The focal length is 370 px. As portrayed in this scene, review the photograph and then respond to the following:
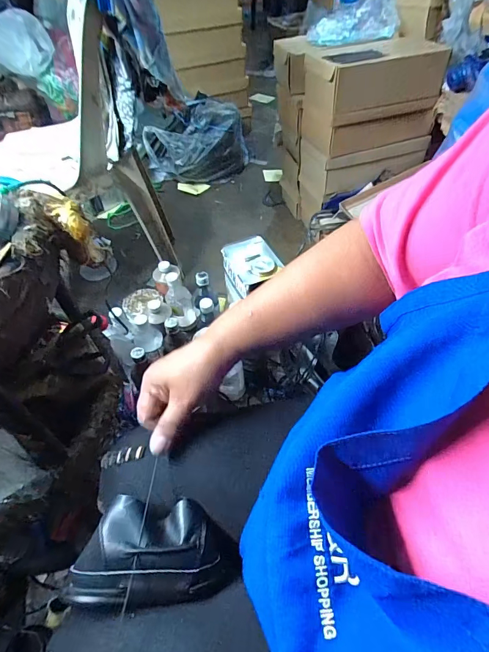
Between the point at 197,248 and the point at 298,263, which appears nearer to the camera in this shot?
the point at 298,263

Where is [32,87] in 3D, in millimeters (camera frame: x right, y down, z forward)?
(-801, -900, 1389)

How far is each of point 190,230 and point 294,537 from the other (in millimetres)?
1209

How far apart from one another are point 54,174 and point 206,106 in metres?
0.72

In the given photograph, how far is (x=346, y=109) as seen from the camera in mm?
920

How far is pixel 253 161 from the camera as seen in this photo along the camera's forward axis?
1.59 metres

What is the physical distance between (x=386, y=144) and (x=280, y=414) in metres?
0.95

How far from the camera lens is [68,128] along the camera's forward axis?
0.95 m

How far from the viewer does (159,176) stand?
149.9cm

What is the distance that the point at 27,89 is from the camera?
4.616ft

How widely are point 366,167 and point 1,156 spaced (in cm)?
98.7

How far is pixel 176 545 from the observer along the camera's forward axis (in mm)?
306

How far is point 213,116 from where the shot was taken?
4.655 feet

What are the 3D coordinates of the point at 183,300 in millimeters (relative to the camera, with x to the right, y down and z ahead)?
(-162, -69, 983)

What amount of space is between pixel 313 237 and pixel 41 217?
784 mm

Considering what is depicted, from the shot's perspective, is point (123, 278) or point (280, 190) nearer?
point (123, 278)

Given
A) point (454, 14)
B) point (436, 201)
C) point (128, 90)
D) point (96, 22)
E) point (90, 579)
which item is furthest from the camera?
point (454, 14)

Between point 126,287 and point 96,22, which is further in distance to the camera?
point 126,287

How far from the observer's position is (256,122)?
70.96 inches

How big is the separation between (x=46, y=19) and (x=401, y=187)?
6.546 feet

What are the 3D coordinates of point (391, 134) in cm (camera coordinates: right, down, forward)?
(40.3, -52.3, 100.8)

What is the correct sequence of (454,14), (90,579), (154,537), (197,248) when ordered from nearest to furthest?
(90,579), (154,537), (454,14), (197,248)

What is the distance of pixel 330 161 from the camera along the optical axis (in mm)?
1000
